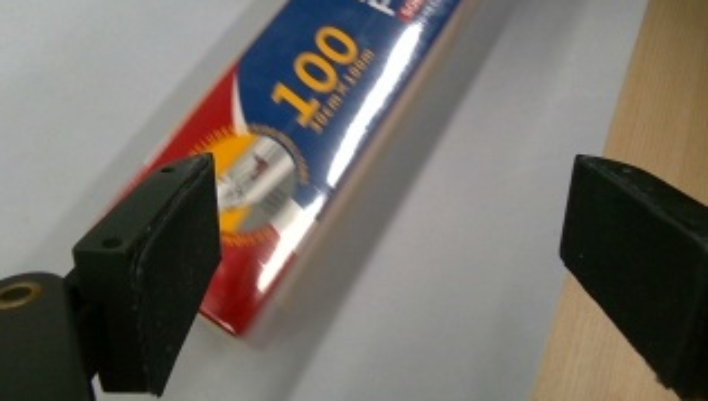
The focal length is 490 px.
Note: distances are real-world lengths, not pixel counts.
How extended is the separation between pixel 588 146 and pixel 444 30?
0.385 ft

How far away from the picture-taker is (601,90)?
269 mm

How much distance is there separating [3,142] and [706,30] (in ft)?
1.394

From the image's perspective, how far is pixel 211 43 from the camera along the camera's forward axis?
0.783 feet

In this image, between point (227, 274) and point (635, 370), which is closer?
point (227, 274)

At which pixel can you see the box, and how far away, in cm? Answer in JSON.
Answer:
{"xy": [339, 97], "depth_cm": 17.1}

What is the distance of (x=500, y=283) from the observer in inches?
8.67

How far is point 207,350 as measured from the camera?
0.623ft

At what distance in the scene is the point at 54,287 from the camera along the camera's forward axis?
0.064 m

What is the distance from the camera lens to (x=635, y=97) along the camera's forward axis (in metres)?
0.298

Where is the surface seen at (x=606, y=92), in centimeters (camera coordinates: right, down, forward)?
(13.9, -6.0, 26.8)

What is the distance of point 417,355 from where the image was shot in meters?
0.203

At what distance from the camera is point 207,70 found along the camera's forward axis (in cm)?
23.3

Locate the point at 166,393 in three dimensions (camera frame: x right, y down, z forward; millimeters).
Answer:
(-70, 72, 183)

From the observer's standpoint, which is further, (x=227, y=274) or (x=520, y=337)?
(x=520, y=337)

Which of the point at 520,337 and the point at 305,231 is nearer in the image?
the point at 305,231

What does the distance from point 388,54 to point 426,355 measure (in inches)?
4.78
